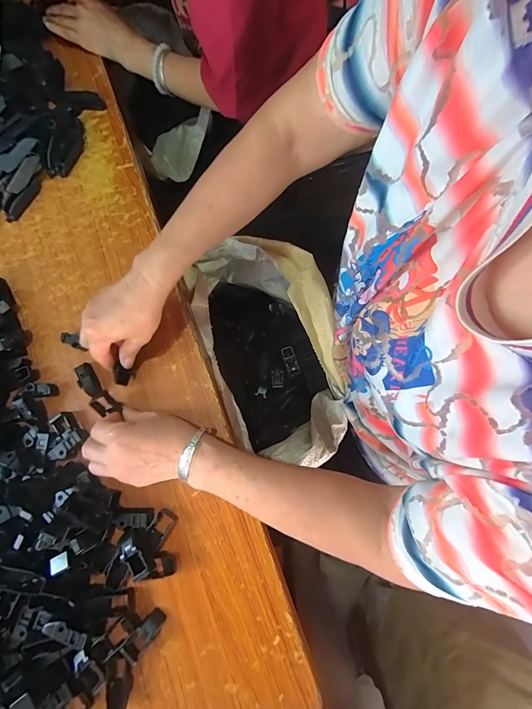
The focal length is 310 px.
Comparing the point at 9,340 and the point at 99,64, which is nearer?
the point at 9,340

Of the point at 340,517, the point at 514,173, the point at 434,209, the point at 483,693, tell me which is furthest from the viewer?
the point at 483,693

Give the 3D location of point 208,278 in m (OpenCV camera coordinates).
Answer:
(-0.101, -0.134, 0.551)

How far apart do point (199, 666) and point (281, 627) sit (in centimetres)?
9.9

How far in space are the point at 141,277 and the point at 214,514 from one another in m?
0.293

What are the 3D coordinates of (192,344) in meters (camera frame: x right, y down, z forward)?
(-0.101, -0.013, 0.429)

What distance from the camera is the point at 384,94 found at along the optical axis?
0.785ft

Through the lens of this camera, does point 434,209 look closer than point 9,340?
Yes

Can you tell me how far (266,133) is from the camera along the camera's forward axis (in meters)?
0.319

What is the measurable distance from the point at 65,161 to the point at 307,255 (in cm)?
39.9

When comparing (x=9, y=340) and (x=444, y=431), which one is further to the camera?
(x=9, y=340)

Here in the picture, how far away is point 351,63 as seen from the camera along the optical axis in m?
0.238

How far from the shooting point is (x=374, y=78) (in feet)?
0.767

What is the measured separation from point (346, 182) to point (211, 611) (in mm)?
655

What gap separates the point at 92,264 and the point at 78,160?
0.179 metres

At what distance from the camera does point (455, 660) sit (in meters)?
0.522

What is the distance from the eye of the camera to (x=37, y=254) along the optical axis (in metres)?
0.466

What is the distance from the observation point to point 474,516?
203mm

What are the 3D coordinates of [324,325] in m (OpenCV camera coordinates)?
(0.085, -0.042, 0.454)

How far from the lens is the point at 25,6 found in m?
0.539

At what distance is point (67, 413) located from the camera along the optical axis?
41.1 centimetres

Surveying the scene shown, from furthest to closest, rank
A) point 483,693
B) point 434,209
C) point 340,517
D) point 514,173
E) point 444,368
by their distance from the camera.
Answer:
point 483,693 → point 340,517 → point 444,368 → point 434,209 → point 514,173

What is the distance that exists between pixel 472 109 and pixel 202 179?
25.6cm
